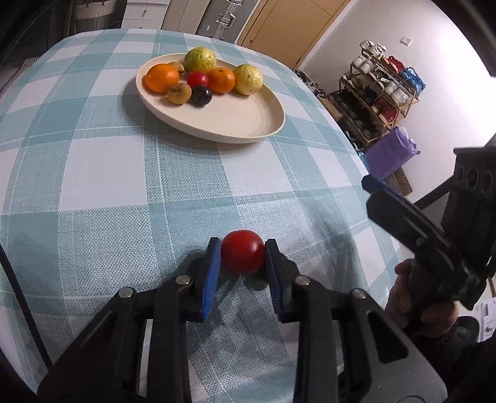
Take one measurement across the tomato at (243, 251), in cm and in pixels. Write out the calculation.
Actual span ≈ 3.1 cm
Edge pixels: (243, 229), (243, 275)
Span in the image = 275 − 229 = 46 px
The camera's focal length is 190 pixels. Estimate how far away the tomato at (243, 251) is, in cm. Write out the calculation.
Distance from the camera = focal length × actual span / span in the image = 190 × 3.1 / 46 = 12.8 cm
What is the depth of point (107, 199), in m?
0.129
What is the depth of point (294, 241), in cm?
19.3
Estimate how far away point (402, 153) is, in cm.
114.8
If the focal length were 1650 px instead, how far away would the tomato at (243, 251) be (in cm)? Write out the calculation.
Distance from the camera = focal length × actual span / span in the image = 1650 × 3.1 / 46 = 111.2 cm
